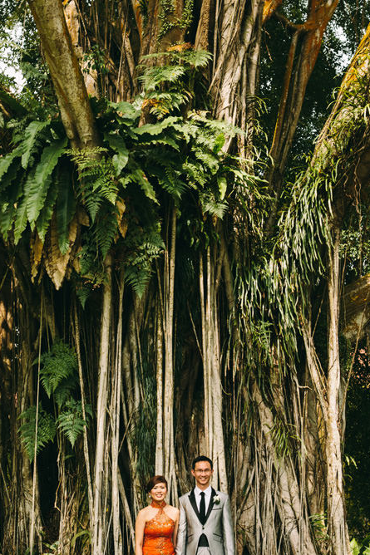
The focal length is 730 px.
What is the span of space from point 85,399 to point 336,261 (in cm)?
238

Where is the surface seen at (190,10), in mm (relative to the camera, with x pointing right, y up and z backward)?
(49, 2252, -6056)

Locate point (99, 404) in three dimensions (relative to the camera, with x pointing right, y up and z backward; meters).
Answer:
(-0.67, -0.99, -5.69)

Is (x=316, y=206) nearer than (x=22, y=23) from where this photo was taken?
Yes

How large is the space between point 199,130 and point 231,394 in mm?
2197

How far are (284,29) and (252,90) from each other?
2.92 metres

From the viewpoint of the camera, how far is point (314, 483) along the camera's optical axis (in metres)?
6.04

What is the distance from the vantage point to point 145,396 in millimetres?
5894

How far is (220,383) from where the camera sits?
5900 mm

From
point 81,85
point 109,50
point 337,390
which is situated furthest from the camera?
point 109,50

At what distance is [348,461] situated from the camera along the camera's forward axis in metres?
6.35

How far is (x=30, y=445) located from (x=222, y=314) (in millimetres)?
1900

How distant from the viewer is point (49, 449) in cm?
644

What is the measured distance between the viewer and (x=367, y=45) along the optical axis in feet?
20.5

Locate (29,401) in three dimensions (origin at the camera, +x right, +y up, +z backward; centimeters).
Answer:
(-133, -106, -618)

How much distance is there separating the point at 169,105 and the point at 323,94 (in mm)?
4447

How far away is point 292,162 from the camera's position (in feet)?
27.4

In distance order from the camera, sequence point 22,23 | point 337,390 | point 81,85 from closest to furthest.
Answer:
point 81,85 → point 337,390 → point 22,23

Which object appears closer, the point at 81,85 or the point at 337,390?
the point at 81,85

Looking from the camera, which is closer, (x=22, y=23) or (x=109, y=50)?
(x=109, y=50)

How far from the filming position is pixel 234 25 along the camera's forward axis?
20.4ft

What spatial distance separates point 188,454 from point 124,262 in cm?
171

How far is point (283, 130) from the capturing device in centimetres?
738
